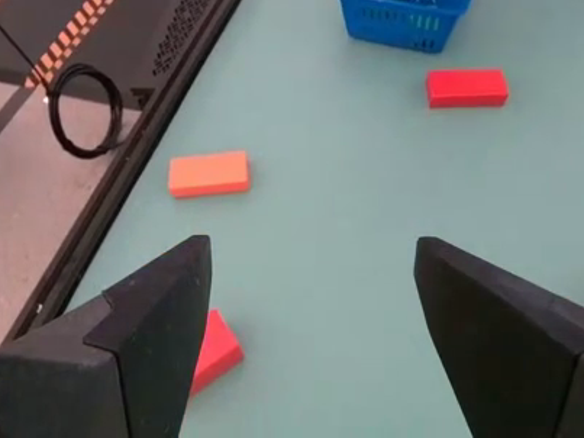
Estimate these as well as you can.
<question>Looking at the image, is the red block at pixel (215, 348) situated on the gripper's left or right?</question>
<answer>left</answer>
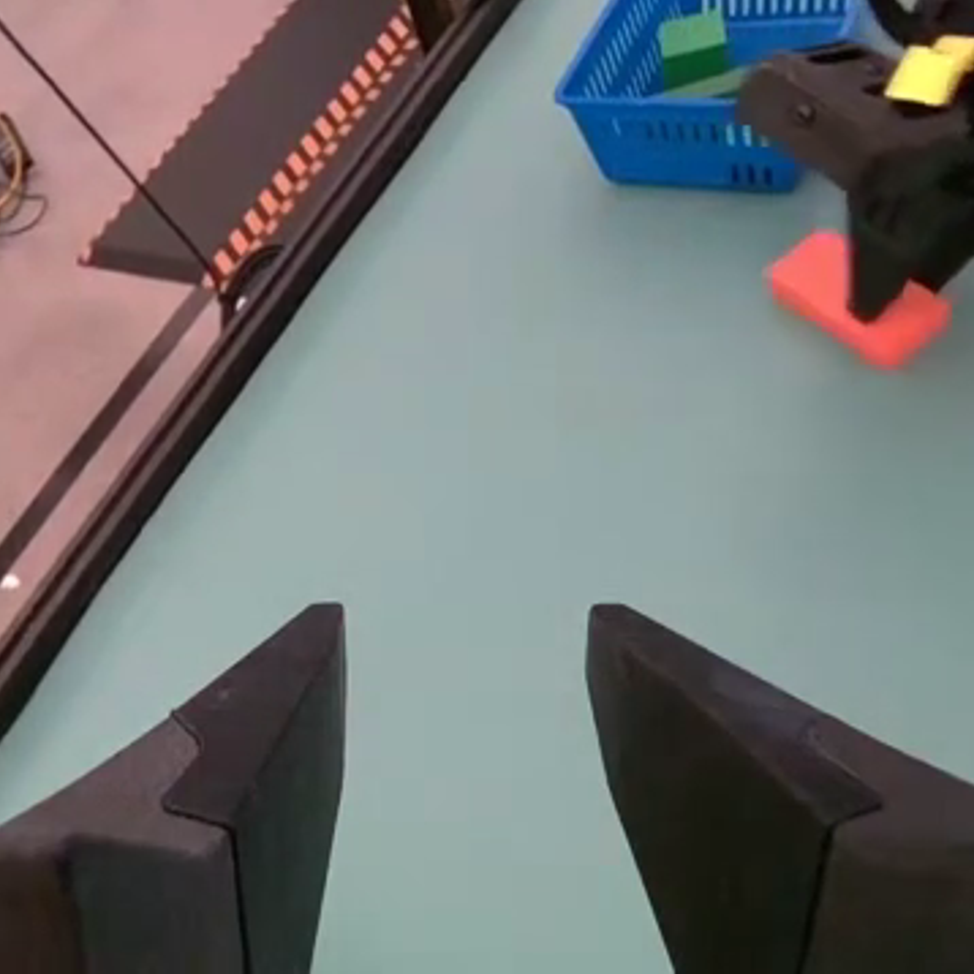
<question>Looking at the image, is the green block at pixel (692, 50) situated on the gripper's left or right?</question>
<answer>right</answer>
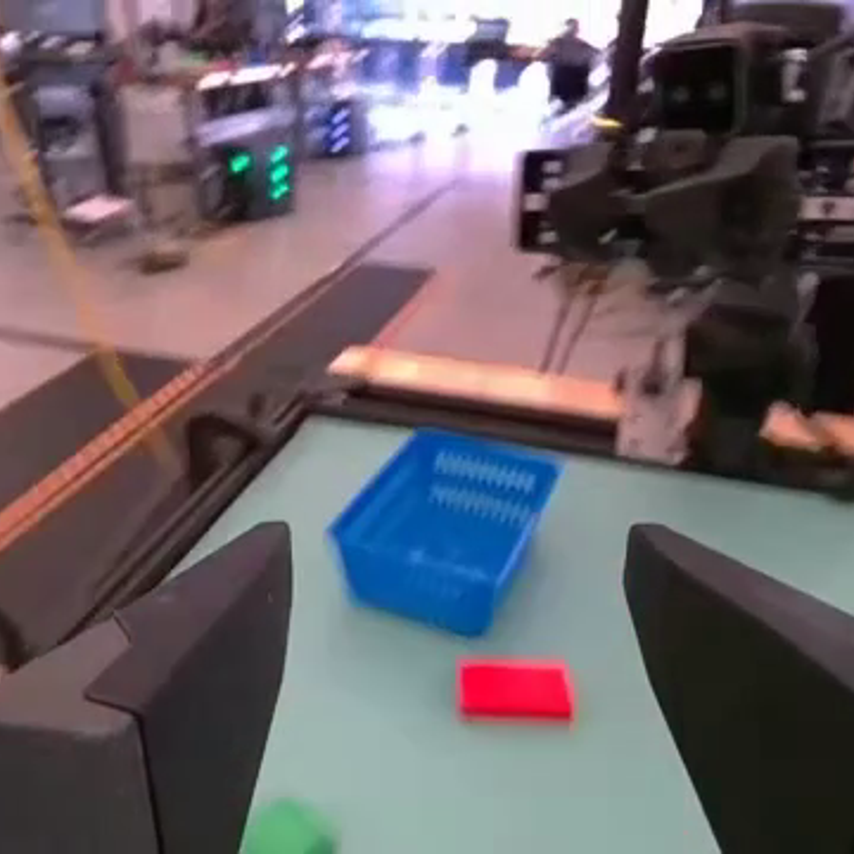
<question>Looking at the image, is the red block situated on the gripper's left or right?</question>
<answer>right</answer>
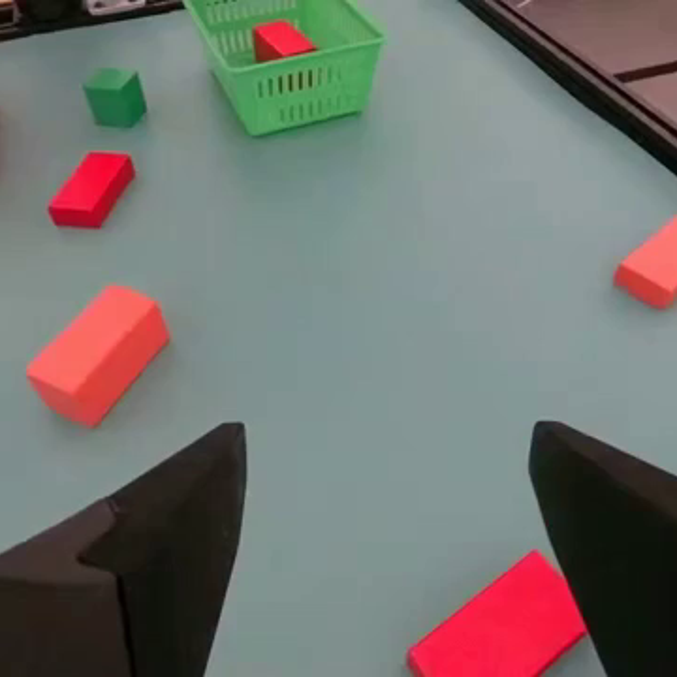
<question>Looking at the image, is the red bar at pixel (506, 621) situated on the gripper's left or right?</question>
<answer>right</answer>
